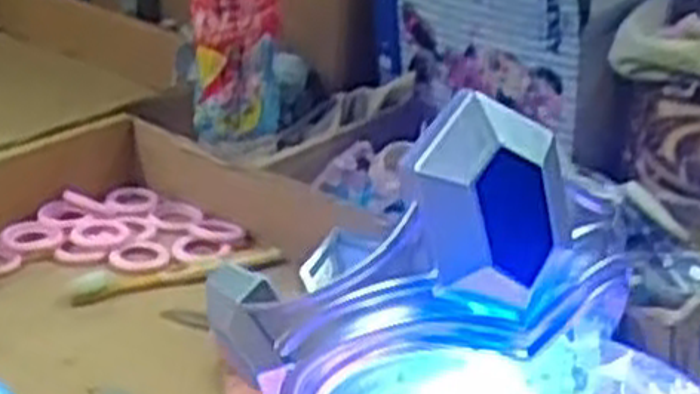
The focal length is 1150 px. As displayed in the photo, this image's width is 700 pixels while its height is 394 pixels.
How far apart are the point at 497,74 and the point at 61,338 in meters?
0.37

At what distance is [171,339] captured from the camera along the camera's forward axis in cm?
61.7

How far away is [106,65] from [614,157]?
42.9 centimetres

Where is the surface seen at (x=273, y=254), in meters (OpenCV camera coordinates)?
(-0.047, 0.035, 0.714)

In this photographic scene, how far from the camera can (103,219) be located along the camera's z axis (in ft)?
2.40

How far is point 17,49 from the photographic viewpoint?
1.01 m

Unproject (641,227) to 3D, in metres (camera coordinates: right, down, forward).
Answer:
(0.180, 0.019, 0.733)

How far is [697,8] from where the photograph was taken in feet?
2.51

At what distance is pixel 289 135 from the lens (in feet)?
2.77

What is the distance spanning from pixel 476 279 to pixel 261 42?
23.69 inches

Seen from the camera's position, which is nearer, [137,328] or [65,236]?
[137,328]

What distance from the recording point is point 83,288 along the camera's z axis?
0.65 meters

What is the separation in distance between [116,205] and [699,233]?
0.38 meters

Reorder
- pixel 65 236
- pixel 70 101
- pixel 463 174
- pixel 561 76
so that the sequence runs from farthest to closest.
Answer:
pixel 70 101
pixel 561 76
pixel 65 236
pixel 463 174

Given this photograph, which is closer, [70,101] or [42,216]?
[42,216]

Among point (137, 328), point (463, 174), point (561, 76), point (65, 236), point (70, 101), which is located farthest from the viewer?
point (70, 101)

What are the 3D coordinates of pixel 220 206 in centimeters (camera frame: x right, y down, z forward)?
(-8.7, 0.7, 77.0)

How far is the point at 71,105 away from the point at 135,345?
1.409 ft

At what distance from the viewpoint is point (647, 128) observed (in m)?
0.79

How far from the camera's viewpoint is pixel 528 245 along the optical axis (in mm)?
160

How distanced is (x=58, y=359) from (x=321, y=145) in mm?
253

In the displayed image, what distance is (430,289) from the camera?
163mm

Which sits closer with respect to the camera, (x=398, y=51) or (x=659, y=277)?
(x=659, y=277)
